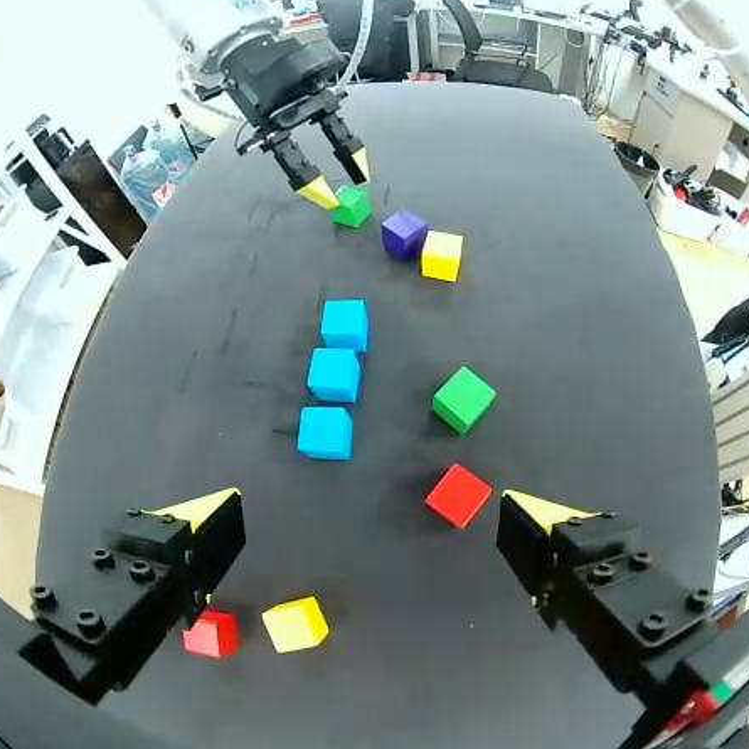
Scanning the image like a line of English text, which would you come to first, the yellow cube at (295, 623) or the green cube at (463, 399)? The yellow cube.
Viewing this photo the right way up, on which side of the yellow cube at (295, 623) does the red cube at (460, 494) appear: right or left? Right.
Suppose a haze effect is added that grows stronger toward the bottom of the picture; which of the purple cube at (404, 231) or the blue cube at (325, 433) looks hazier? The blue cube.
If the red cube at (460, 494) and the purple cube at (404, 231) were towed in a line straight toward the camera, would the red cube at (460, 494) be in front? Yes.
